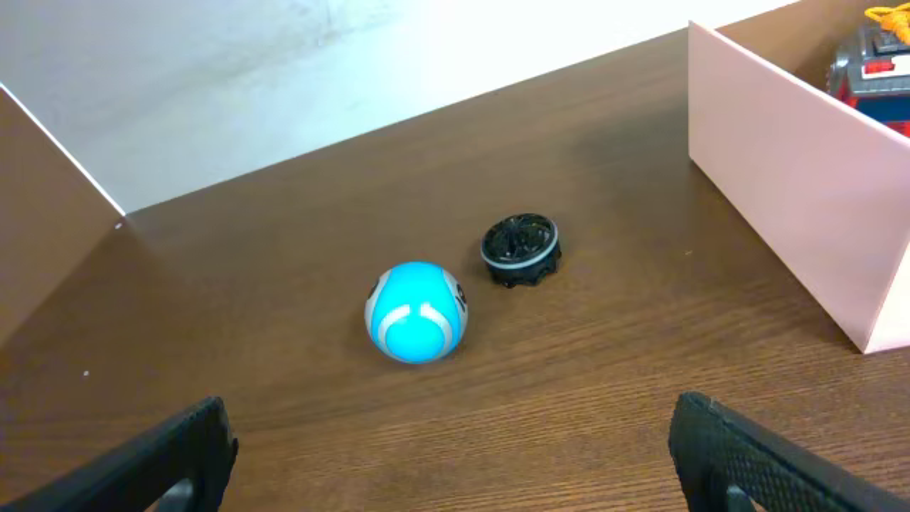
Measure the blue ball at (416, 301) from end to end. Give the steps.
Actual size ~ 5.7 cm
Edges: (416, 262), (416, 363)
Apparent size = 363 - 262 = 101 px
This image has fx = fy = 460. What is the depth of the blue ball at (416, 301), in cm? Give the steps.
Depth = focal length * actual size / apparent size = 460 * 5.7 / 101 = 26.0 cm
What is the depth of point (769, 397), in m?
0.20
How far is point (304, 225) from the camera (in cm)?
47.0
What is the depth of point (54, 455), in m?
0.33
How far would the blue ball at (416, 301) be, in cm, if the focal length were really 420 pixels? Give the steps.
Depth = focal length * actual size / apparent size = 420 * 5.7 / 101 = 23.7 cm
